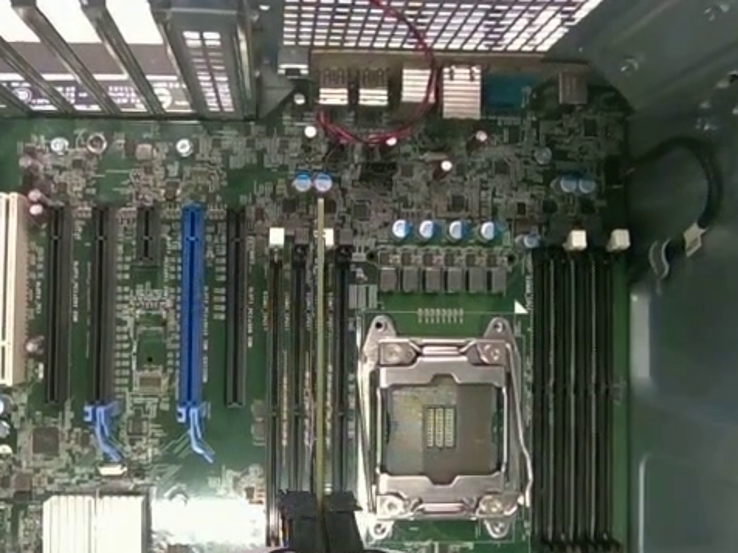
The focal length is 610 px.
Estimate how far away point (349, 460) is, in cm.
28.3
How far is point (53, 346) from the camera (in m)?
0.276
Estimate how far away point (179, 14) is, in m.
0.182
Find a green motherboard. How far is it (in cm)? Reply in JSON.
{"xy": [329, 242], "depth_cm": 27.0}
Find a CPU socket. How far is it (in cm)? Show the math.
Position in the image: (442, 454)
Opposite edges: (445, 338), (445, 518)
Span in the image = 518 - 338 = 180 px
True span ~ 8.3 cm
Depth = focal length * true span / span in the image = 610 * 8.3 / 180 = 28.1 cm
